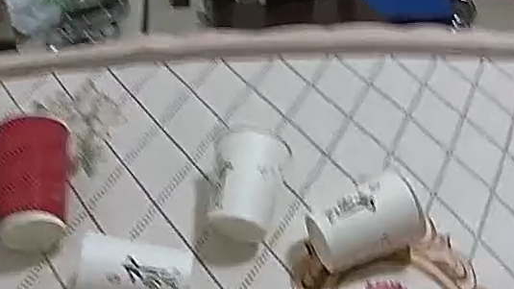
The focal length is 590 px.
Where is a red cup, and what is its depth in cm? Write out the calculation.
Location: (27, 148)
Edges: (26, 116), (26, 251)
Size in the image = 251 - 116 = 135 px
Real size ~ 12.4 cm
Depth = focal length * real size / size in the image = 590 * 12.4 / 135 = 54.2 cm
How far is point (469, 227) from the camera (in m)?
0.51
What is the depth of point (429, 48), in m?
0.65
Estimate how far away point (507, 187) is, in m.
0.53
